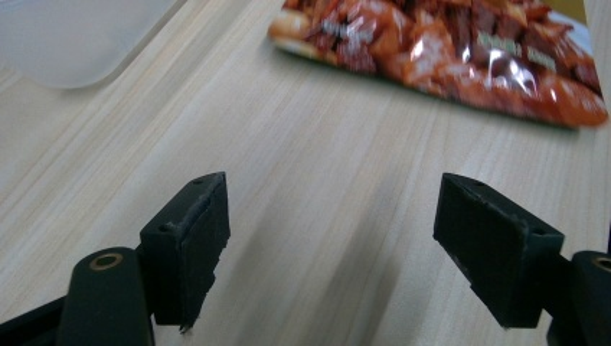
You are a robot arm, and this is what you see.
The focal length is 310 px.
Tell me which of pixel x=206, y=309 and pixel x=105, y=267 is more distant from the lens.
pixel x=206, y=309
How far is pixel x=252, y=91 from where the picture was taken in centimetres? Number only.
15.0
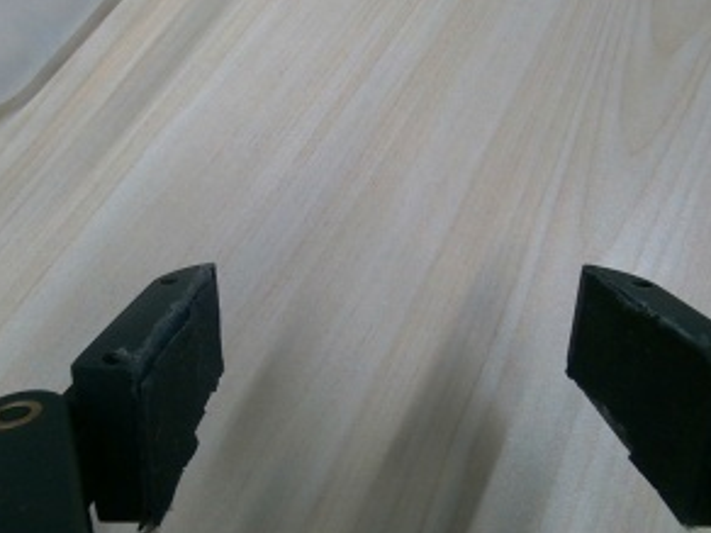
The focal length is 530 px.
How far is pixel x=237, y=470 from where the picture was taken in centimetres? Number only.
11.7
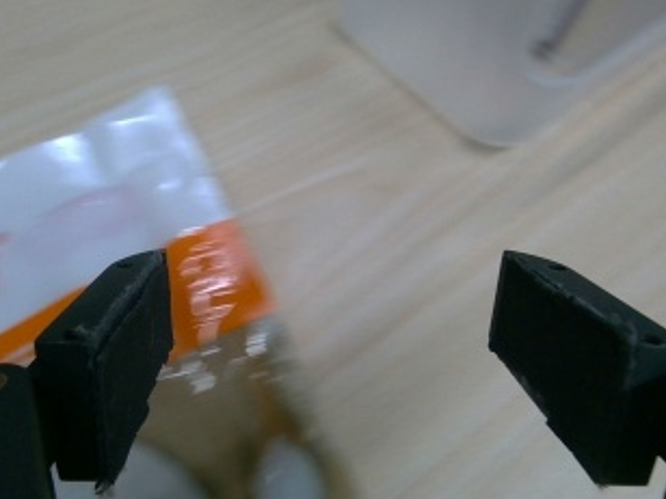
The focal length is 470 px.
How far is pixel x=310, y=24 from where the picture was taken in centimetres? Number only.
26.8
